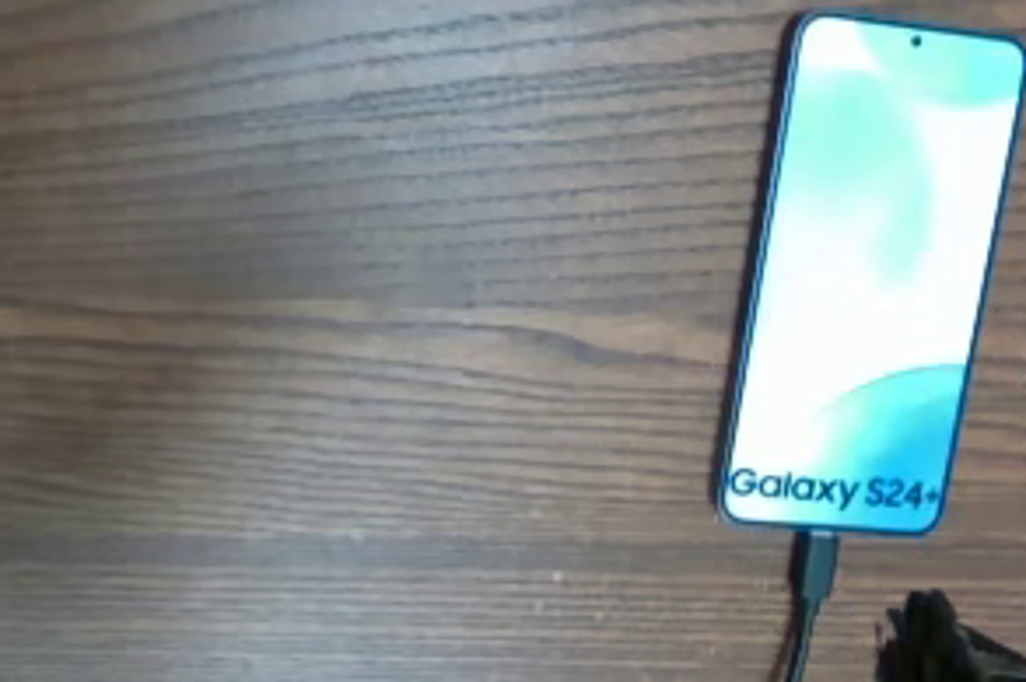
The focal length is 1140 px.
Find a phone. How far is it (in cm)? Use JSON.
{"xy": [898, 92], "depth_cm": 33.6}
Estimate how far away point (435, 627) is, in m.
0.355
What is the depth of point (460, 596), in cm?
35.4
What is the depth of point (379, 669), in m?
0.355
